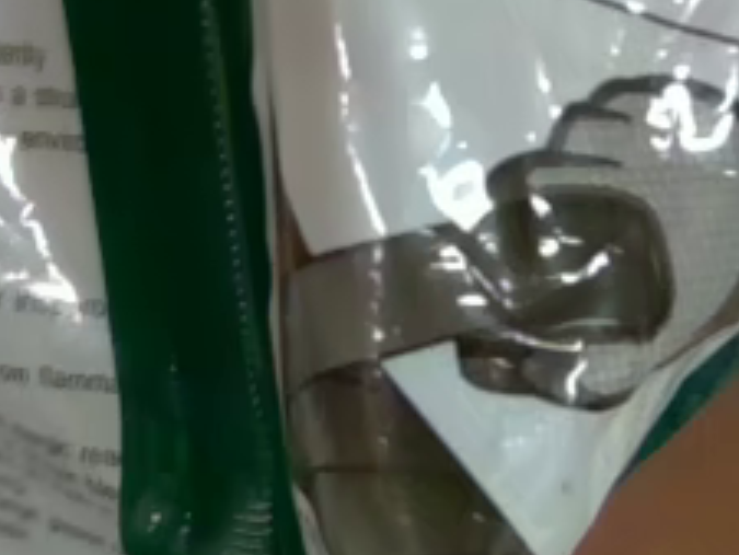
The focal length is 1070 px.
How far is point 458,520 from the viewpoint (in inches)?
2.81

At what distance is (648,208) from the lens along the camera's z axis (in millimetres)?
78

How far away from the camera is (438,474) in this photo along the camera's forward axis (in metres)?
0.07

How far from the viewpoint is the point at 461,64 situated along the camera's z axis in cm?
7.4

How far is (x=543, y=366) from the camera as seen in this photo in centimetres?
7.5

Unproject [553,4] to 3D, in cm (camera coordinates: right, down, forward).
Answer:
(1.3, -1.9, 7.5)

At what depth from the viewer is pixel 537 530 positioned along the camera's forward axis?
0.239 feet

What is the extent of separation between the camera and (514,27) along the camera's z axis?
0.07m

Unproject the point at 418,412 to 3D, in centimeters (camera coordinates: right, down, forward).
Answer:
(0.3, 0.9, 7.3)

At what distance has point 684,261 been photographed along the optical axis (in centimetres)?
7.9

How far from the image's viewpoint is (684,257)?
0.259ft

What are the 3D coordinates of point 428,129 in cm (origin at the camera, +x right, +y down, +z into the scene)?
(0.4, -1.0, 7.4)

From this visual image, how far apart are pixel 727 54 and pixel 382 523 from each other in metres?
0.04
